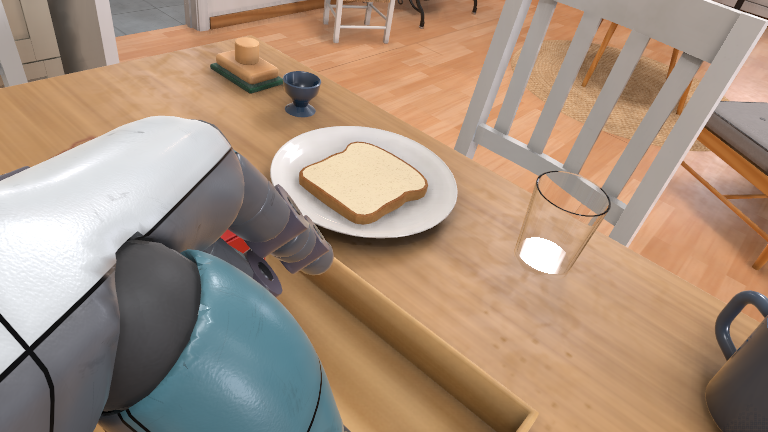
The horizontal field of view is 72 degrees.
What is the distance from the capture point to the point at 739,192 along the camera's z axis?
2240 millimetres

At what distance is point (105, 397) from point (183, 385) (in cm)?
1.2

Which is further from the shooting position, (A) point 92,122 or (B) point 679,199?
(B) point 679,199

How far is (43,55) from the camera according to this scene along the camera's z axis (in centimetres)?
162.7

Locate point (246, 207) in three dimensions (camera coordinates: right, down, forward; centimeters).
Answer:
(-4.5, -0.3, 17.4)

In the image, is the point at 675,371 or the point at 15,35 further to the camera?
the point at 15,35

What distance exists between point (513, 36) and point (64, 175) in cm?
102.7

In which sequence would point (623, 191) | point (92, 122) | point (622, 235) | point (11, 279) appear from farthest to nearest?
1. point (623, 191)
2. point (622, 235)
3. point (92, 122)
4. point (11, 279)

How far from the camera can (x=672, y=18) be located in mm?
828

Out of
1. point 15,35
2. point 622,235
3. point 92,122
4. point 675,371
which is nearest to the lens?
point 675,371

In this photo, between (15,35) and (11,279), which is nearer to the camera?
(11,279)

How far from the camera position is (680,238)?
1.912m

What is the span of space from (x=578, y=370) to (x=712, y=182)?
2.241 m

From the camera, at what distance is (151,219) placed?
100 millimetres

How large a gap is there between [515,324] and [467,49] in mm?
2812

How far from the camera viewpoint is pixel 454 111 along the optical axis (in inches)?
95.00

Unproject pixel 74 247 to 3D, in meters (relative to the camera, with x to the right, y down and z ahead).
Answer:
(-0.048, 0.005, 0.082)

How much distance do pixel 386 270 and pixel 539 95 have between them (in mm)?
2434

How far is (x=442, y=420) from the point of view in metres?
0.373

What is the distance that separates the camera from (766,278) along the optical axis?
1.807 m

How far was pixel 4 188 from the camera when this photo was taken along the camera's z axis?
0.268ft

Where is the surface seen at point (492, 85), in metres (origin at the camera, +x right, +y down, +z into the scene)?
(0.217, -0.261, 1.060)

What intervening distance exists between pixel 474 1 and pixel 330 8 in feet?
3.789
